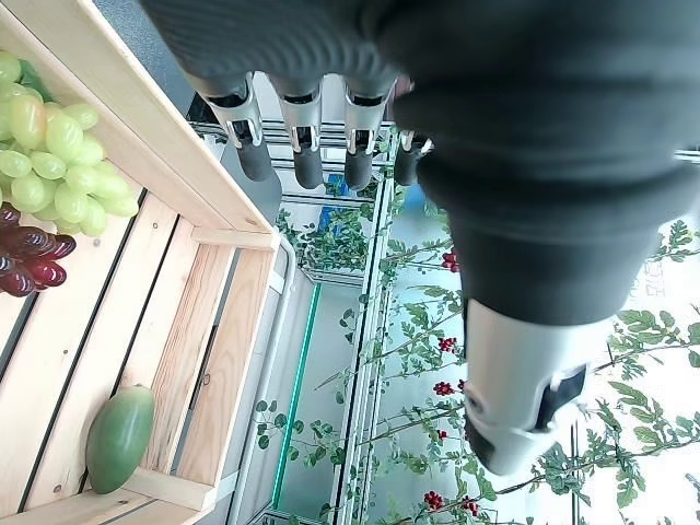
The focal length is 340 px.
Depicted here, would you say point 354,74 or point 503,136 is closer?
point 503,136

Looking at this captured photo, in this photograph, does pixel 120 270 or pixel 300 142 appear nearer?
pixel 300 142

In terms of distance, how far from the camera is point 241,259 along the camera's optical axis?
0.45 m

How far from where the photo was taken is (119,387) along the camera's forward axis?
34.7 cm

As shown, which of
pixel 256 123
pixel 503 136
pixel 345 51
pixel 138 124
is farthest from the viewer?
pixel 138 124

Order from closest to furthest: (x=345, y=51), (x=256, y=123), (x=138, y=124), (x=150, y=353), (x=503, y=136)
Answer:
(x=503, y=136) < (x=345, y=51) < (x=256, y=123) < (x=138, y=124) < (x=150, y=353)

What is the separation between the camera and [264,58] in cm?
7.6

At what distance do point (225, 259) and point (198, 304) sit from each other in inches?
2.53

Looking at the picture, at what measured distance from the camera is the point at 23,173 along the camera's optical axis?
204 mm

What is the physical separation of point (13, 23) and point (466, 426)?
29.4cm

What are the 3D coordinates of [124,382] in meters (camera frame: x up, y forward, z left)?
(-0.103, 0.352, 0.239)

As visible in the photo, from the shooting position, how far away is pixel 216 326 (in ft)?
1.37

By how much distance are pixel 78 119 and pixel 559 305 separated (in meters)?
0.30

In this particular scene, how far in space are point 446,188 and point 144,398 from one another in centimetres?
38.9

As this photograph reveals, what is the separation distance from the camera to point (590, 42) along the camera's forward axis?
42 mm

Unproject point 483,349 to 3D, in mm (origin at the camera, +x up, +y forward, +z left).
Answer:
(-15, 75, -28)

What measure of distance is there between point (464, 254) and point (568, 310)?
2.1cm

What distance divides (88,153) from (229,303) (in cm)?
22.1

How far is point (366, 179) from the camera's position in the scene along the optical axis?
194 millimetres

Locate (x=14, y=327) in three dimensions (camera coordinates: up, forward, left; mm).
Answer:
(-33, 250, 252)

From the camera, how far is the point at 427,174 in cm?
6.5

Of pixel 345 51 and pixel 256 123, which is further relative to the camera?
pixel 256 123

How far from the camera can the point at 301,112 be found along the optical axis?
153 millimetres
